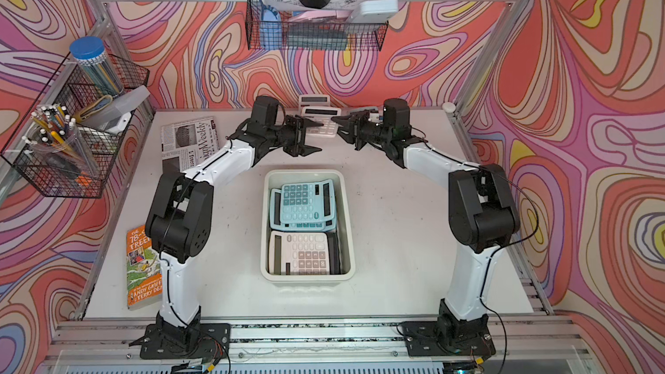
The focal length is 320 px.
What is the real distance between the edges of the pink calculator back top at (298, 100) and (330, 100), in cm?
12.2
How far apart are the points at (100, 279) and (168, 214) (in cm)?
49.0
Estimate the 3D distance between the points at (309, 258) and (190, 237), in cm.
36.8
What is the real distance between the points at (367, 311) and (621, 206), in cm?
57.6
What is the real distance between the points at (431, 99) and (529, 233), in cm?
55.6
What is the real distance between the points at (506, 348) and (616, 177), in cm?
42.7
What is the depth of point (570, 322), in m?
0.781
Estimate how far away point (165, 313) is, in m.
0.626
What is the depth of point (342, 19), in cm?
83.6
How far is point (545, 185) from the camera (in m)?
0.843
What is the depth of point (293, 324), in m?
0.784
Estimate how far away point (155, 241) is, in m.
0.538
